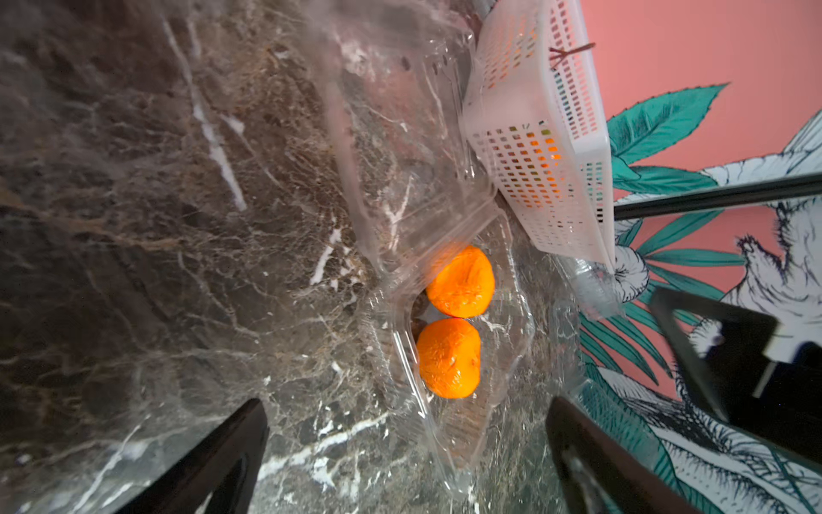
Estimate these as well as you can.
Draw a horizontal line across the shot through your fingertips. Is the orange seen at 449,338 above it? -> Yes.
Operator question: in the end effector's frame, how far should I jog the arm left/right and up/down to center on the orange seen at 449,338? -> In the end effector's frame, pointing the fingers straight at the orange seen at 449,338 calls for a shift of 1.3 inches to the right and 2.5 inches down.
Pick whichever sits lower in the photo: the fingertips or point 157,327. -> In the photo, the fingertips appear lower than point 157,327.
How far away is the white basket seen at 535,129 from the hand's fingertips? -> That's about 10.3 inches.
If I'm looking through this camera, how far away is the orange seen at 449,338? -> Somewhere near 8.5 inches.
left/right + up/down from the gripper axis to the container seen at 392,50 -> Move 0.4 inches to the left and 4.7 inches up.
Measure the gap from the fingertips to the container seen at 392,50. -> 10.4 inches.
